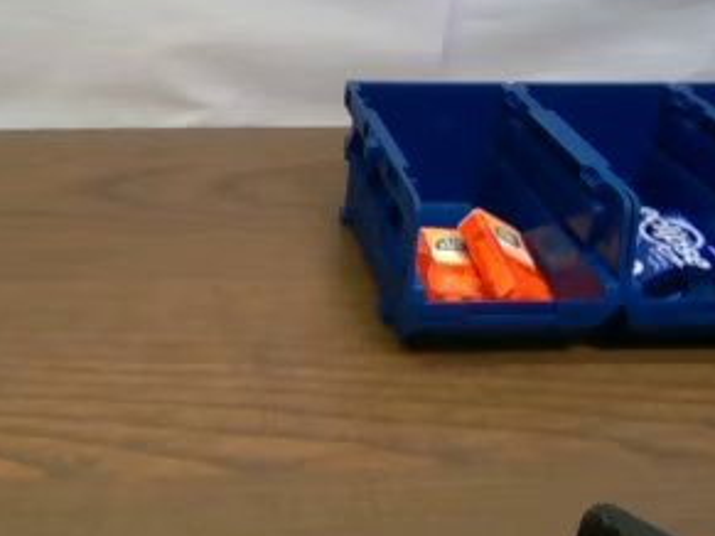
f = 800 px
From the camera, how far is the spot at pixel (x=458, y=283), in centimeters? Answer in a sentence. In this image, the depth of the spot at pixel (x=458, y=283) is roughly 42.5 cm.
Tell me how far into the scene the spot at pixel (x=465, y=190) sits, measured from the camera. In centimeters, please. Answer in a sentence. From the viewpoint of this photo, the spot at pixel (x=465, y=190) is 52.4 cm away.
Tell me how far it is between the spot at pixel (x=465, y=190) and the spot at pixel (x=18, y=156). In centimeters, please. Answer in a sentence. The spot at pixel (x=18, y=156) lies at a distance from the spot at pixel (x=465, y=190) of about 30.4 cm.
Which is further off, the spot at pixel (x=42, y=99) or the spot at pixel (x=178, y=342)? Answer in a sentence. Comparing how far the spot at pixel (x=42, y=99) and the spot at pixel (x=178, y=342) are from the camera, the farther is the spot at pixel (x=42, y=99).
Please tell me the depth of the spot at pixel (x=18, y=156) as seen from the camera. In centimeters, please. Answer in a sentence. The scene depth at the spot at pixel (x=18, y=156) is 53.0 cm.
